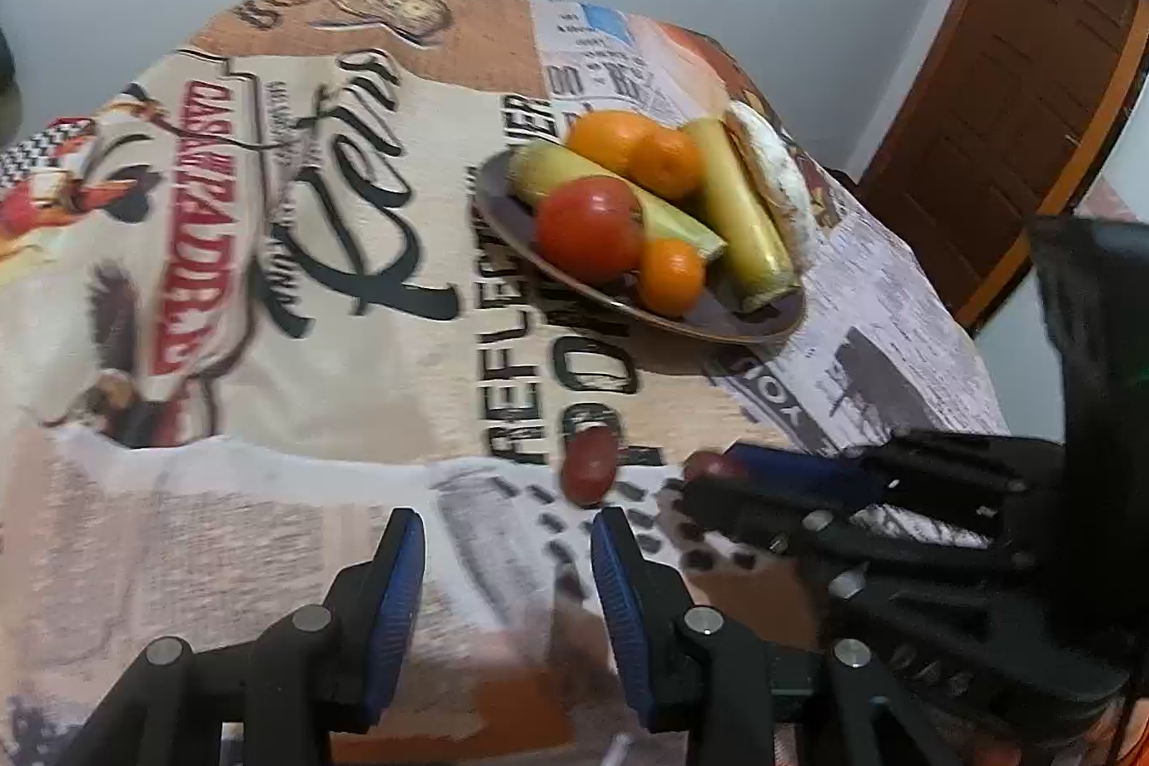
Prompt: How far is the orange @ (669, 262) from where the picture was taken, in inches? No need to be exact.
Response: around 8 in

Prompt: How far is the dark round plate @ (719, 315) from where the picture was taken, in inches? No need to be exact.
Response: around 9 in

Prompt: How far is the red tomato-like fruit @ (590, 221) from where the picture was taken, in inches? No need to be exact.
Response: around 8 in

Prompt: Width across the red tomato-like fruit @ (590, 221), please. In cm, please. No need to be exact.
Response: around 4 cm

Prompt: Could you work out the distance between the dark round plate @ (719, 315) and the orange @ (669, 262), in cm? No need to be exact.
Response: around 5 cm

